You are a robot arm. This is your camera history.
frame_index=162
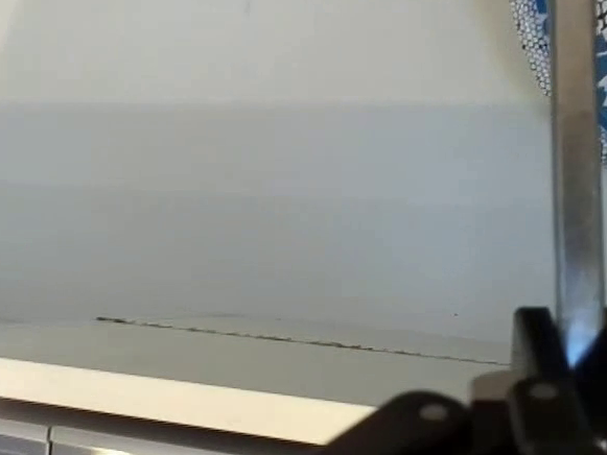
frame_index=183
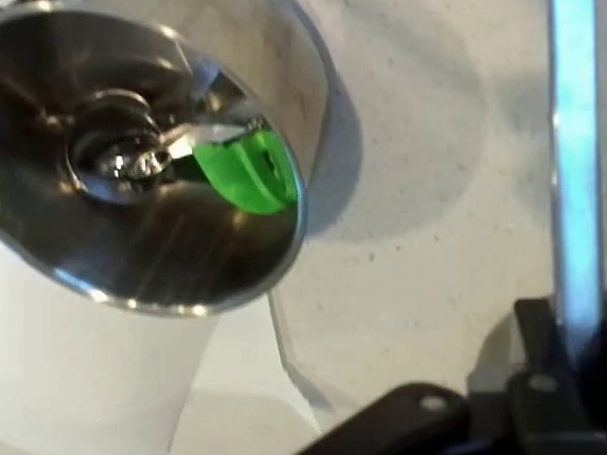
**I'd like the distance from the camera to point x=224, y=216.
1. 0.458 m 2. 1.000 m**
1

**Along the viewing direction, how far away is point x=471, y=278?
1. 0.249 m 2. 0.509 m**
2

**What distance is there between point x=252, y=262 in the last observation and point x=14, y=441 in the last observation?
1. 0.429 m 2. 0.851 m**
1

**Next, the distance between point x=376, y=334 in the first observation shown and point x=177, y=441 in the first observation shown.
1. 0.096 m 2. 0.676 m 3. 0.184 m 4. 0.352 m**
4

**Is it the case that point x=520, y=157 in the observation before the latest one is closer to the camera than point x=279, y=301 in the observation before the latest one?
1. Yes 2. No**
1

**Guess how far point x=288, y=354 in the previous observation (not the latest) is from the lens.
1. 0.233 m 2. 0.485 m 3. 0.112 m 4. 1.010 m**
2

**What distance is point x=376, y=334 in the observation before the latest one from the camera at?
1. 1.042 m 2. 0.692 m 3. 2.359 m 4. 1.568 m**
2

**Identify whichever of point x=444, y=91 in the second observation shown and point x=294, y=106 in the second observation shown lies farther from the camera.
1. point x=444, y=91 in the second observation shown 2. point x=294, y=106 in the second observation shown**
1

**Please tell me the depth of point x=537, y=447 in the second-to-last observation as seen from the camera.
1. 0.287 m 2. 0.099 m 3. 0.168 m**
2

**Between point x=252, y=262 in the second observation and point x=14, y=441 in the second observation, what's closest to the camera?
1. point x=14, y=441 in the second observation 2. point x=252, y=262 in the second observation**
2

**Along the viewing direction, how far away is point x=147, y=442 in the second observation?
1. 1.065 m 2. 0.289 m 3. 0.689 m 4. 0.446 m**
3

